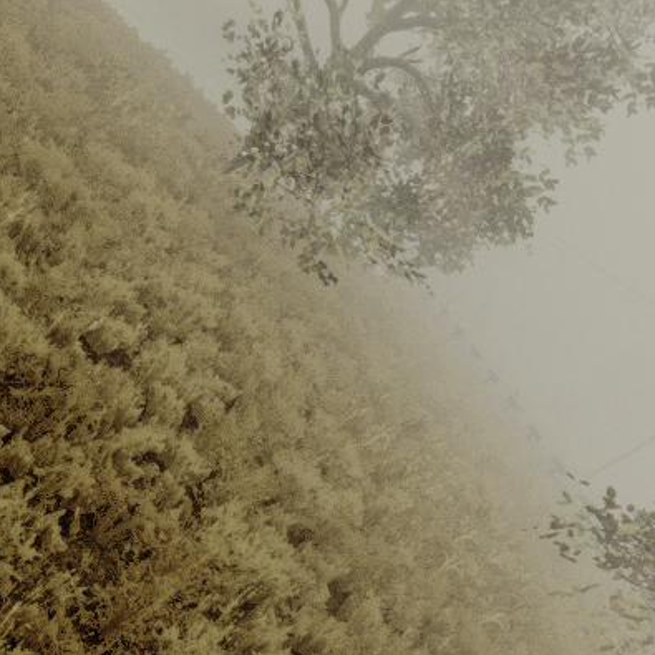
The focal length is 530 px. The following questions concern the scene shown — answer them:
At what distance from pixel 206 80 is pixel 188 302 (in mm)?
27893

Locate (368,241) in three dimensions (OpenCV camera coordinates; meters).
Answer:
(0.70, -1.52, 9.60)

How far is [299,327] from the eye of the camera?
9398mm

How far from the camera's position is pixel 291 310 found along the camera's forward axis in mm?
10371

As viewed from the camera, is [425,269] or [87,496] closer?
[87,496]

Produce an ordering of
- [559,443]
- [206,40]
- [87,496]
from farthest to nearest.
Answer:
[206,40] → [559,443] → [87,496]

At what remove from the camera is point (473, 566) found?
785 cm

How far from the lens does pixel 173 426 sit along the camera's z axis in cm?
513

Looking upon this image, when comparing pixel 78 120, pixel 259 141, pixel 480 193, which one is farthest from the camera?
pixel 480 193

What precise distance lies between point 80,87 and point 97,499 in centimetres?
821

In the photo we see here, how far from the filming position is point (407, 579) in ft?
20.6

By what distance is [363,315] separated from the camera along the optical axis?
14.9 m

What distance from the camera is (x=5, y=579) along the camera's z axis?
9.17ft

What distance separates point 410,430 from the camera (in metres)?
10.8

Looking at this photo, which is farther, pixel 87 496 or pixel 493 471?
pixel 493 471

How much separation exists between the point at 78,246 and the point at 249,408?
8.29 feet

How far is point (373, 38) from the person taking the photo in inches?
487

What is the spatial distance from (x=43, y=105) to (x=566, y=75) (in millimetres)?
7506

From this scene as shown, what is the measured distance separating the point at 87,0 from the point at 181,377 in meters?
13.2

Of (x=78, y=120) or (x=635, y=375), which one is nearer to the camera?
(x=78, y=120)

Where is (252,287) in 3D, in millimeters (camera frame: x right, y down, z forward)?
(-1345, -688, 9308)

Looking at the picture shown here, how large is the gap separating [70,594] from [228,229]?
798cm

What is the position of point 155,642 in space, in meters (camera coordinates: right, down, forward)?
(-1.08, 1.97, 3.18)
